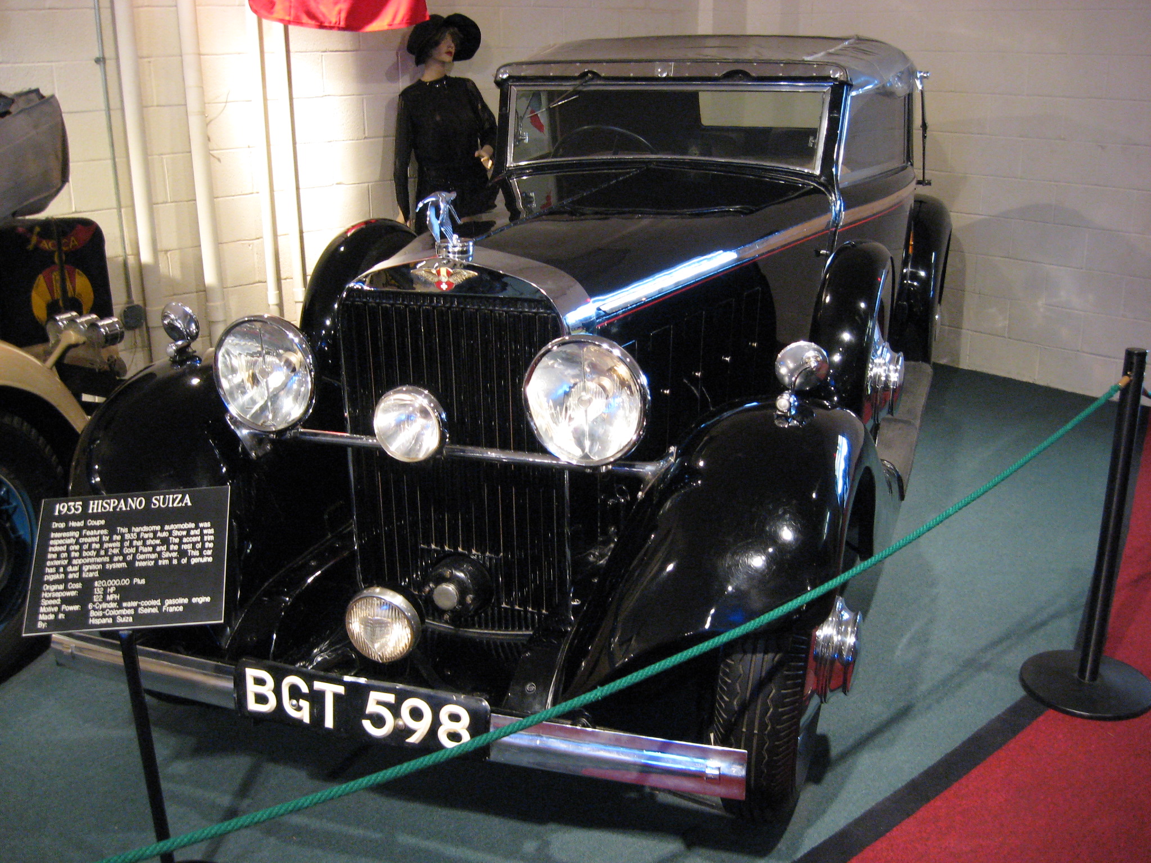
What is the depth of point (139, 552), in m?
1.87
